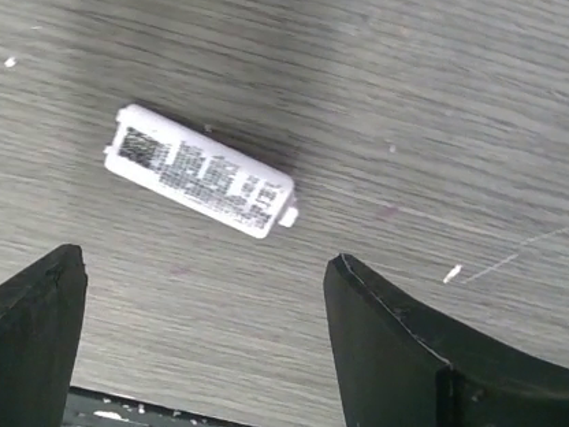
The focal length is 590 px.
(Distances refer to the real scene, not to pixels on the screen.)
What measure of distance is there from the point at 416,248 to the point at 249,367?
0.08m

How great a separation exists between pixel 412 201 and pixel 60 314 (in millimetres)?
118

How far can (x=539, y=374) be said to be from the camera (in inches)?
2.90

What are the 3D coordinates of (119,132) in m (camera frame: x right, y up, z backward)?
(-0.050, 0.025, -0.175)

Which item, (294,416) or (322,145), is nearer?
(322,145)

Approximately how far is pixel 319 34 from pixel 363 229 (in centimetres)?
6.7

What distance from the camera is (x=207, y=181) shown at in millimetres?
182

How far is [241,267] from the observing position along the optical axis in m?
0.21

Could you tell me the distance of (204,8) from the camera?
0.16m

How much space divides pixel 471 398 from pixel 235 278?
14.6 centimetres

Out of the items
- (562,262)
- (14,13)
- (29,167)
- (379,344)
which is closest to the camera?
(379,344)

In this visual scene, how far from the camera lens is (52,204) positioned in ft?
0.62

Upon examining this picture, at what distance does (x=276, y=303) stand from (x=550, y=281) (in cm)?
9.5

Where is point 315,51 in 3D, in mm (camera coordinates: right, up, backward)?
(8, 46, -167)

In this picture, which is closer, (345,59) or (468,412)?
(468,412)

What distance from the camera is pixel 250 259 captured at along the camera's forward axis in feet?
0.67

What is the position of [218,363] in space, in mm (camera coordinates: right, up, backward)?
(-26, -58, -230)

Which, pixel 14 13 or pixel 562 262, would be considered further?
pixel 562 262

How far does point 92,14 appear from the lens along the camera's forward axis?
0.16 meters

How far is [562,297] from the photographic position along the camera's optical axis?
8.68 inches

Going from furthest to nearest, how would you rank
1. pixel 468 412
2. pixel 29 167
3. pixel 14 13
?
1. pixel 29 167
2. pixel 14 13
3. pixel 468 412

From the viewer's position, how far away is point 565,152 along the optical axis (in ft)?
0.62
